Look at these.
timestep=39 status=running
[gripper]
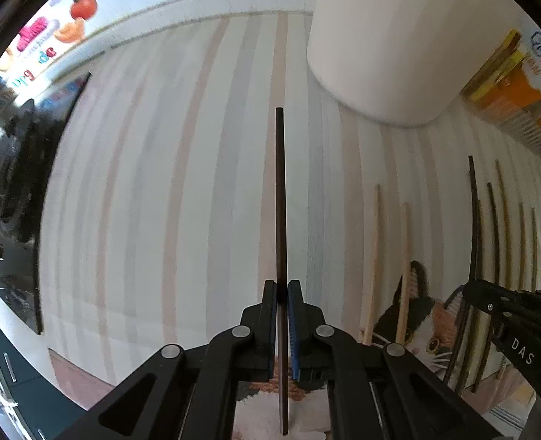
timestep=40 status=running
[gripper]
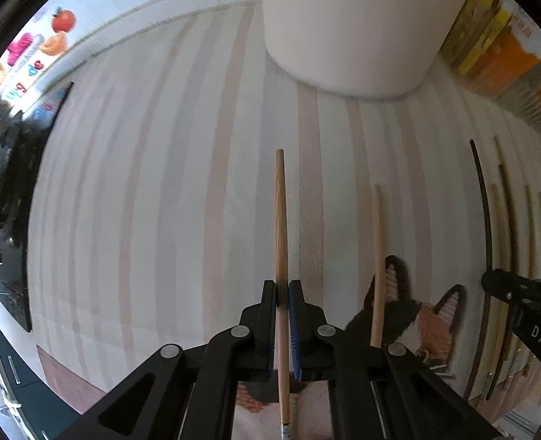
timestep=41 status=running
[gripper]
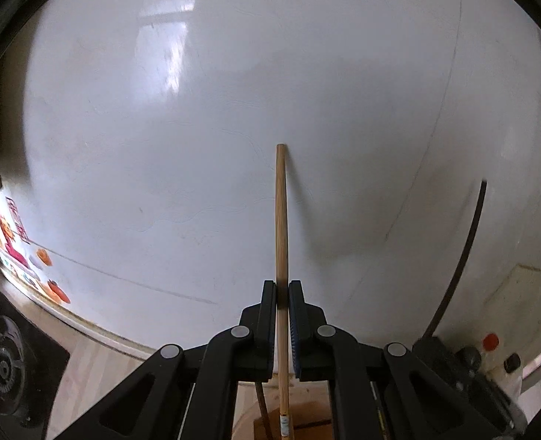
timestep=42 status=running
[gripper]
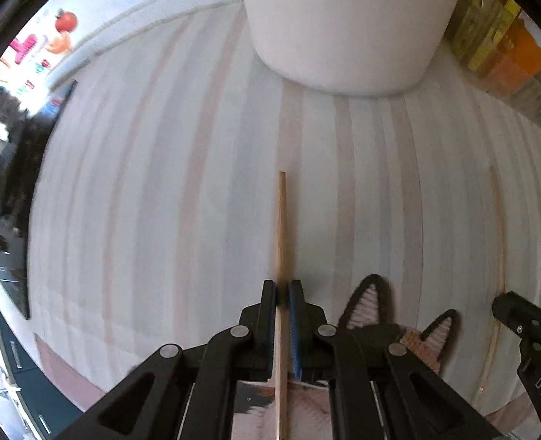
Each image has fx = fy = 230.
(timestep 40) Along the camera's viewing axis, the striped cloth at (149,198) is 22 cm out.
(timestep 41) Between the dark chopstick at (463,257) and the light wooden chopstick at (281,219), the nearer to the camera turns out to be the light wooden chopstick.
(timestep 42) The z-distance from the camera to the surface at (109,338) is 16 cm.
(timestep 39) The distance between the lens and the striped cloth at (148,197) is 21 cm.
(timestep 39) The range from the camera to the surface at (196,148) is 22 cm.
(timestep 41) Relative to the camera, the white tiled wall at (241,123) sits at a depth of 11 cm.
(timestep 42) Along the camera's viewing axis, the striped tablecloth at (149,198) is 18 cm out.
